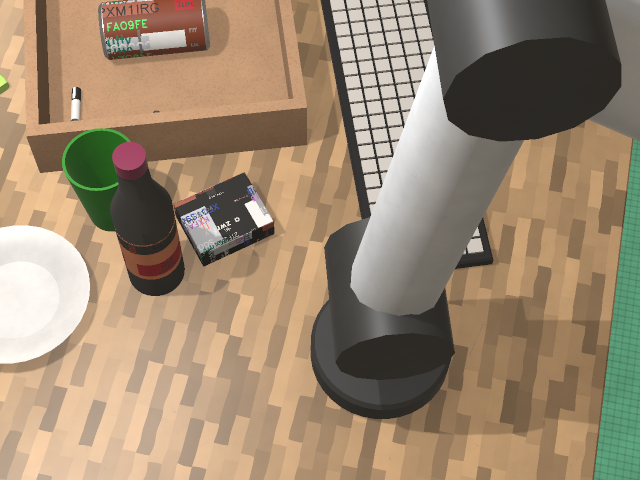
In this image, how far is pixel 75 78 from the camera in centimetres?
138.8

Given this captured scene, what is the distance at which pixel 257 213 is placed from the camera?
50.28 inches

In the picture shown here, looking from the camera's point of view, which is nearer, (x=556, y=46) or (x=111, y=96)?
(x=556, y=46)

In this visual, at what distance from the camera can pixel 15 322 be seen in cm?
124.1

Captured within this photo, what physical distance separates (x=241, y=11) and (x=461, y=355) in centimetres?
50.5

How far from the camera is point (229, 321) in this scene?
1249 millimetres

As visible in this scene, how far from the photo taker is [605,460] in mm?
1908

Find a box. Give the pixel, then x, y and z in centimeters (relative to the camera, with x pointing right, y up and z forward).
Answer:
(224, 219), at (-10.2, 2.2, 127.3)

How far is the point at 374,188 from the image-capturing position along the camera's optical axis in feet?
4.301

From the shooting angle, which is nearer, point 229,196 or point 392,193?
point 392,193

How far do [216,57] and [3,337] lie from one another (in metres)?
0.413

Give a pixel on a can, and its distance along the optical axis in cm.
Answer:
(152, 27), 135.1 cm

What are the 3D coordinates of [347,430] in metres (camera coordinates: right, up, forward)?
(0.028, -0.191, 1.195)

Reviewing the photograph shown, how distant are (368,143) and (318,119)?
7.1cm

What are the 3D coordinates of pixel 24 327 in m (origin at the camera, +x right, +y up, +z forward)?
(-0.307, -0.091, 1.239)

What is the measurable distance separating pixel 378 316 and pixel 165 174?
0.387m

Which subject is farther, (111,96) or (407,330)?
(111,96)

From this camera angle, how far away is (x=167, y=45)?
53.75 inches

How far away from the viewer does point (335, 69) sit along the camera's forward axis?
1.387 meters
